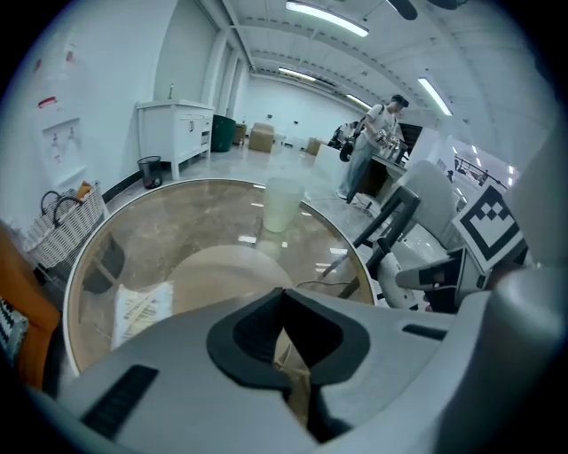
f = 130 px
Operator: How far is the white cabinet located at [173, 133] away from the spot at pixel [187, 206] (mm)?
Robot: 1173 millimetres
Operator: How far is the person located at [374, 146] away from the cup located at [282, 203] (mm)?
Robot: 1871 millimetres
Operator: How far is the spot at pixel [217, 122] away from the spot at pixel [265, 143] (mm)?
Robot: 1403 millimetres
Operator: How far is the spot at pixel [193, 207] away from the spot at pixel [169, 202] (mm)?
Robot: 76 millimetres
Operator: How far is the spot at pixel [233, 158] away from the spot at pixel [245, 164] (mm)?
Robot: 363 millimetres
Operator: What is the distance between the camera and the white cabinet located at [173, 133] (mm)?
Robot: 885 millimetres
